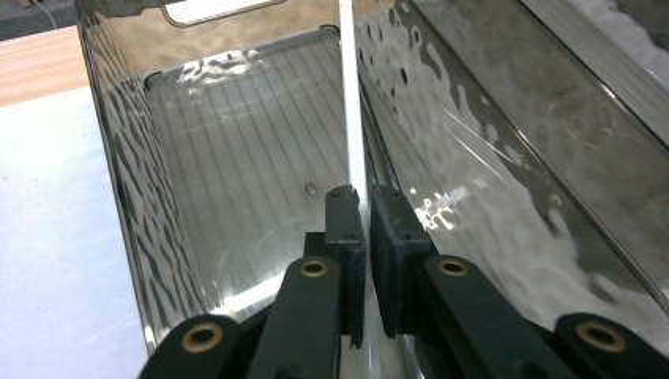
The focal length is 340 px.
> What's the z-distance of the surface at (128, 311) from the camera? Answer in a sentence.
The camera is separated from the surface at (128, 311) by 0.171 metres.
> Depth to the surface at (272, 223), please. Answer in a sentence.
From the look of it, the surface at (272, 223) is 0.194 metres from the camera.
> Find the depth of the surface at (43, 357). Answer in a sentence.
The surface at (43, 357) appears at a camera distance of 0.161 metres.
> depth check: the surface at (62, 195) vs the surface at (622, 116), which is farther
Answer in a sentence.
As for the surface at (62, 195) and the surface at (622, 116), the farther away is the surface at (62, 195).
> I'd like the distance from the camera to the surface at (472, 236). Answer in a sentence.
In this image, the depth of the surface at (472, 236) is roughly 0.196 metres.
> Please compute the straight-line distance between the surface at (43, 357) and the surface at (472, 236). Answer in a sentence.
In the real scene, the surface at (43, 357) and the surface at (472, 236) are separated by 0.226 metres, point to point.
